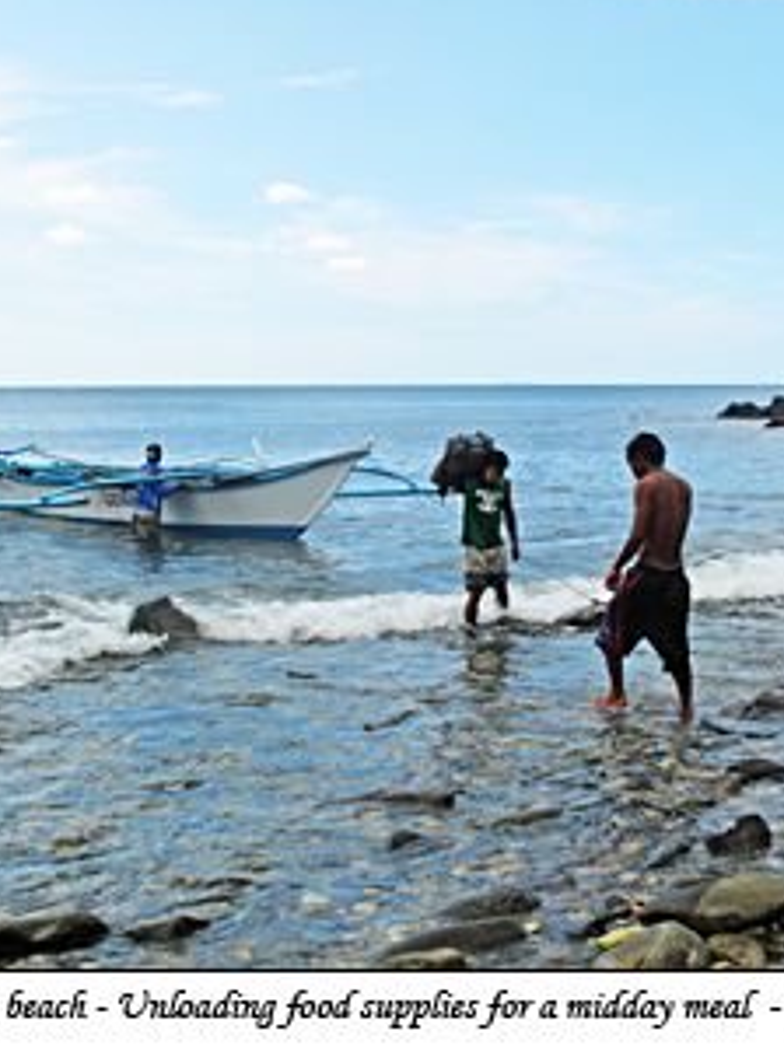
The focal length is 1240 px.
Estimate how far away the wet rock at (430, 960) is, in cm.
527.0
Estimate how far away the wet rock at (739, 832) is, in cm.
680.5
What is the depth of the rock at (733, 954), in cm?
534.4
